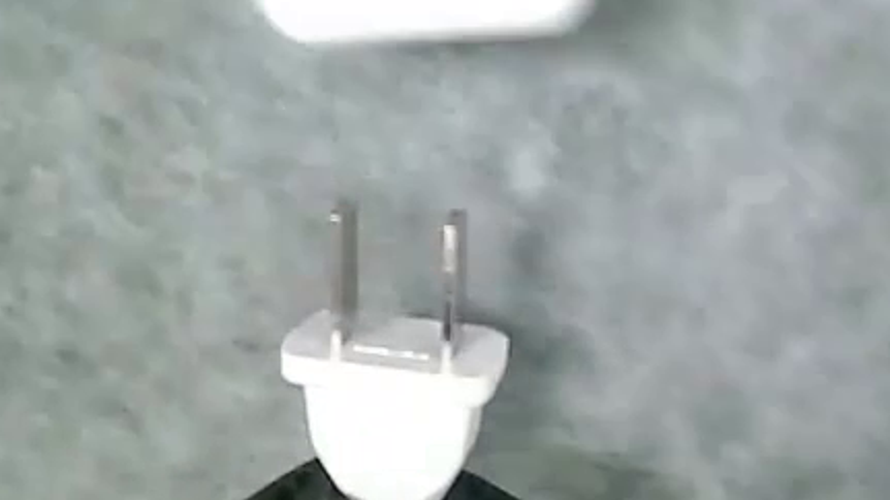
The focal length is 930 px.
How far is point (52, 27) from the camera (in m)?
0.111
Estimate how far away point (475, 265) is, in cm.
12.1
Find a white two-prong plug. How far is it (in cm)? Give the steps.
Pixel: (399, 387)
Endpoints: (283, 373), (475, 435)
Apparent size = √((475 − 283)² + (435 − 373)²) = 202 px
Actual size ≈ 2.4 cm
Distance from the camera = focal length × actual size ÷ apparent size = 930 × 2.4 ÷ 202 = 11.0 cm
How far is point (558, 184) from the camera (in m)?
0.116
